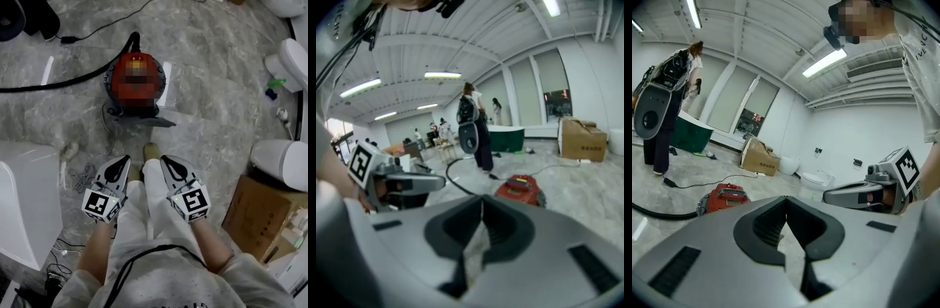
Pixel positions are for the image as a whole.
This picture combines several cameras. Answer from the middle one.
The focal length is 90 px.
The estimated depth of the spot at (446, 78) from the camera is 306 centimeters.
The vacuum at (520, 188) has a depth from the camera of 41 centimeters.
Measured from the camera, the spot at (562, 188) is 66 centimeters away.
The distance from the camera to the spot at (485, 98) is 354 centimeters.
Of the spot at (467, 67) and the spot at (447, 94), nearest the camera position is the spot at (467, 67).
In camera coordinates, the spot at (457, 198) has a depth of 108 centimeters.
